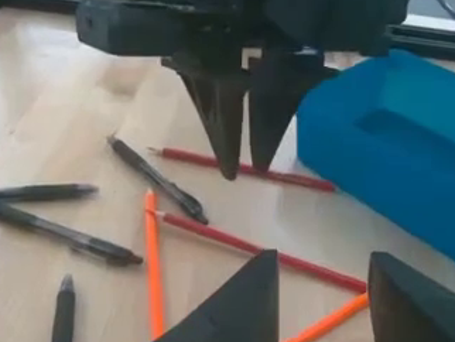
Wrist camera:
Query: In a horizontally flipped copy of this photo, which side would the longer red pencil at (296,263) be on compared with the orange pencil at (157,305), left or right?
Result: left
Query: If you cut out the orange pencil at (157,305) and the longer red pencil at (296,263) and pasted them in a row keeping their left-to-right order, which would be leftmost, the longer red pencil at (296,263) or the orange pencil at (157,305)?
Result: the orange pencil
